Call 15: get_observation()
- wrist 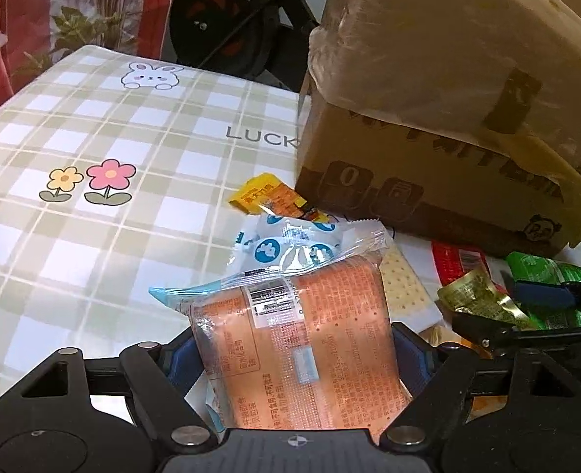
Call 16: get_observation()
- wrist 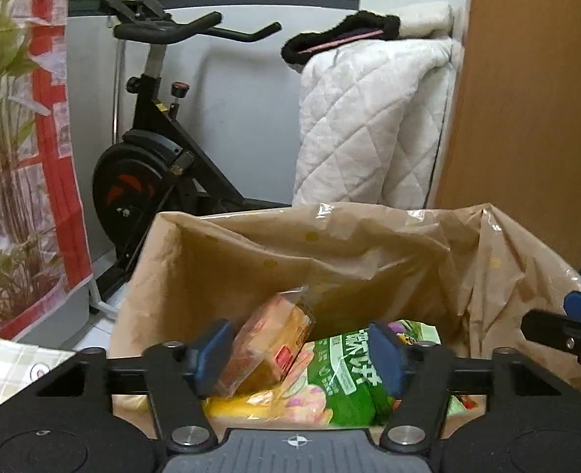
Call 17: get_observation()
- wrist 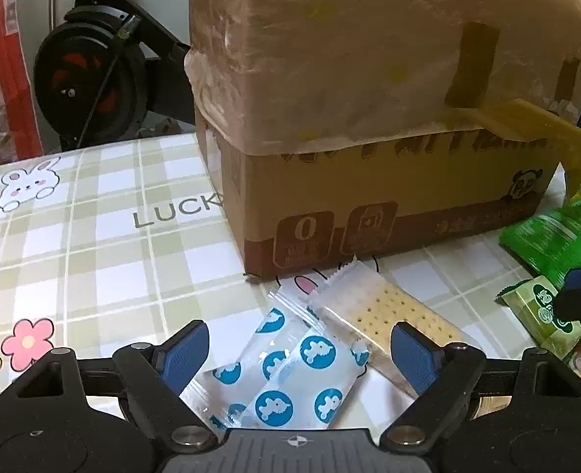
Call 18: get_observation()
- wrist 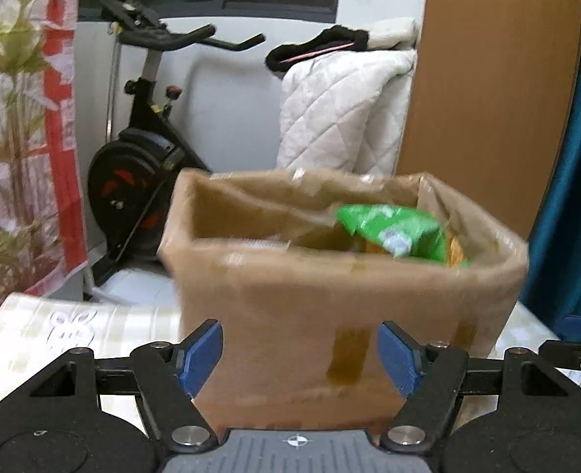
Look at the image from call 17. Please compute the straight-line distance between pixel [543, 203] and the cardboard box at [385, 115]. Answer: about 0.270 meters
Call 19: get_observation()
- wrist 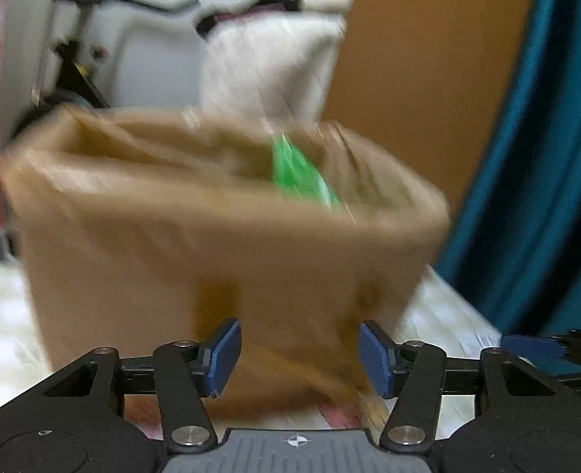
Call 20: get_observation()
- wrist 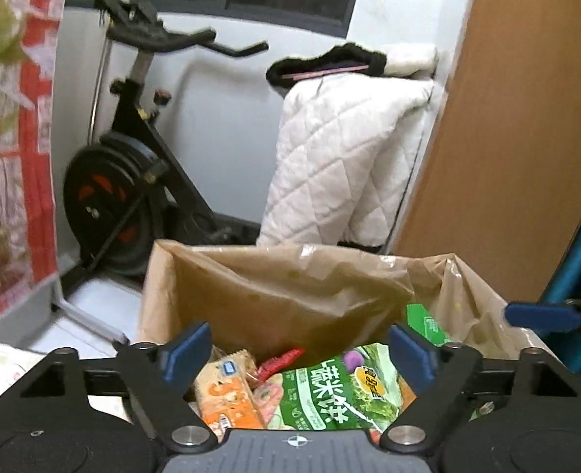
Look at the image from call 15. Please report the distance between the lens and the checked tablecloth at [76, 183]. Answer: about 0.236 meters
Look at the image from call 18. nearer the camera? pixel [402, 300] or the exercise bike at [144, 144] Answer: pixel [402, 300]
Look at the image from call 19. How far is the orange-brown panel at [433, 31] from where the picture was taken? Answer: about 0.484 meters
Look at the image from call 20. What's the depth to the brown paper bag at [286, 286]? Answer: about 0.314 meters
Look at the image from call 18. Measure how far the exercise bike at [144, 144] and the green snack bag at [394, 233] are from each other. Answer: about 1.006 meters
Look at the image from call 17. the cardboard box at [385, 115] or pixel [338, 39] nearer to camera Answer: pixel [338, 39]
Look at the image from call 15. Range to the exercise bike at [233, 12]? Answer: about 1.007 meters
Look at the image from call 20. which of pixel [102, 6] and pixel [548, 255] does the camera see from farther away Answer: pixel [102, 6]
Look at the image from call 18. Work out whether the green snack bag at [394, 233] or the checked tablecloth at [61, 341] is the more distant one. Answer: the checked tablecloth
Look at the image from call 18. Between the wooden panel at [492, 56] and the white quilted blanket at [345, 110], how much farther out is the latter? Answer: about 0.228 meters
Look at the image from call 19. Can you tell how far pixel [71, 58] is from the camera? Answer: about 0.872 meters
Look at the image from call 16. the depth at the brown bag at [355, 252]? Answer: about 0.295 meters
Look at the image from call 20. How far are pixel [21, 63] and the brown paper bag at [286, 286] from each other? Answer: about 0.764 meters
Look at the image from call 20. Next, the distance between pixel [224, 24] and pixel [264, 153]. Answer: about 0.453 meters
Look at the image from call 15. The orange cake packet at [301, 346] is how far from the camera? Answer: about 0.116 meters
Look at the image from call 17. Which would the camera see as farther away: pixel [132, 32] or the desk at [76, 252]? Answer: pixel [132, 32]
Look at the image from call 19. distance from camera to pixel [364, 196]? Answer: about 0.331 meters
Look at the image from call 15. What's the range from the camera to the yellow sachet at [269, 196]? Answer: about 0.266 meters
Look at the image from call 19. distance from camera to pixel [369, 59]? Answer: about 0.526 meters
